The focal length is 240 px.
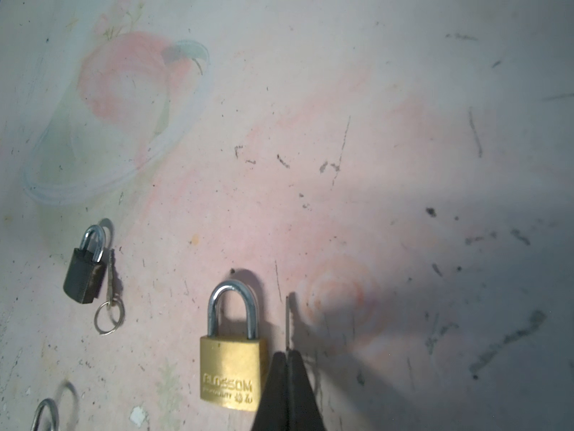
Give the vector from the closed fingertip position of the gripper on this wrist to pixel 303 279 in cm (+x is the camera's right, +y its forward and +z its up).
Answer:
(1.0, 1.8, 2.7)

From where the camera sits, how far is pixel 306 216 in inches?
4.52

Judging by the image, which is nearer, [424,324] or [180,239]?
[424,324]

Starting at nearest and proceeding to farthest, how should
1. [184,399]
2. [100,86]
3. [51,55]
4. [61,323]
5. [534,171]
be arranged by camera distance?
[534,171] < [184,399] < [61,323] < [100,86] < [51,55]

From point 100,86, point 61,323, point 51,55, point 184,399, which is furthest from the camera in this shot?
point 51,55

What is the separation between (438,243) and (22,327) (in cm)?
34.7

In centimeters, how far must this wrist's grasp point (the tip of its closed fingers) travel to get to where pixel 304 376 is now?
1.8

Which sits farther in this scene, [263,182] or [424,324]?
[263,182]

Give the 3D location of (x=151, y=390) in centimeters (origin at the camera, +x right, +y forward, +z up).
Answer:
(-8.1, 14.0, -9.8)

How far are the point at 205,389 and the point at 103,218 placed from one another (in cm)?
15.1

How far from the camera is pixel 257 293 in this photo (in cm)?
11.9

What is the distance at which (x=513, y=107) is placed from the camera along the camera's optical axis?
0.288 ft

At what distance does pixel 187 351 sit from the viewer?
0.133m

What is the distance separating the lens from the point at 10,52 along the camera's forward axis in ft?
1.176

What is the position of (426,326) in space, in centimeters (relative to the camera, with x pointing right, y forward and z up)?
(5.1, 8.7, -3.8)

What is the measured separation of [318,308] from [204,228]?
0.078 m

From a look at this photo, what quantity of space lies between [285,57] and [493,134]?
10.3 cm

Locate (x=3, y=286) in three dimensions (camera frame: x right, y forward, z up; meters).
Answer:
(-0.305, 0.254, -0.071)

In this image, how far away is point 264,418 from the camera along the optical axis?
61 millimetres

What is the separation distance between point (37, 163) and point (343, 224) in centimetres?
33.9

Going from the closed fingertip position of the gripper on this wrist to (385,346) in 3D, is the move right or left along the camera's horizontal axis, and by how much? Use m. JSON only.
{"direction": "right", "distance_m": 0.040}

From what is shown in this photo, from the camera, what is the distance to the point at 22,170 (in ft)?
0.911

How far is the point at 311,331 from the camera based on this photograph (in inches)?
4.12

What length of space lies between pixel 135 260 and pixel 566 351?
210mm

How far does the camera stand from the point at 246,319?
114mm

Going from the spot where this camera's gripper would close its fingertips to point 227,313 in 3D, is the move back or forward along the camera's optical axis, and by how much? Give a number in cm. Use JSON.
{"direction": "forward", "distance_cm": 3.3}

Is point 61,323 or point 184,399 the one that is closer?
point 184,399
